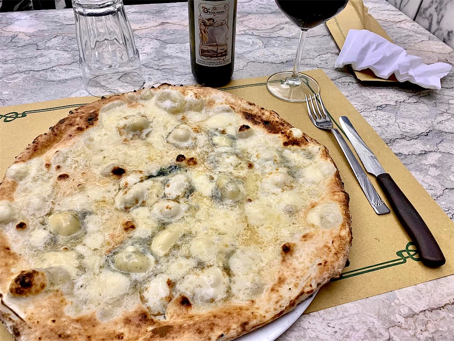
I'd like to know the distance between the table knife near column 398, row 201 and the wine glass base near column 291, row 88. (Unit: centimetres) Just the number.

23.9

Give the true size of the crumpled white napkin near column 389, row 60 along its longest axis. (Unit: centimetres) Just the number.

14.9

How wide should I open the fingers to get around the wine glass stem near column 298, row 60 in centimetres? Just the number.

0.8

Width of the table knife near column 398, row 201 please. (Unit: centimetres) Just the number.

1.7

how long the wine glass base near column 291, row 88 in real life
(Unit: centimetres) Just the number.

7.4

